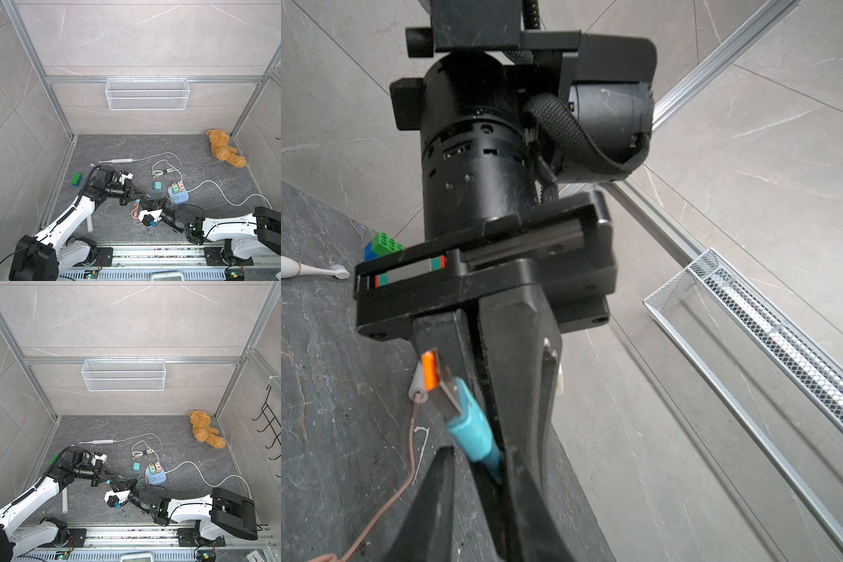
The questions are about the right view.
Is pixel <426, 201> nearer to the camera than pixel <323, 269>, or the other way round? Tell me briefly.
That's pixel <426, 201>.
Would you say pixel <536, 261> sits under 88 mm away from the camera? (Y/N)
N
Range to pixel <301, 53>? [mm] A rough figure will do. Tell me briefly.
Maybe 356 mm.
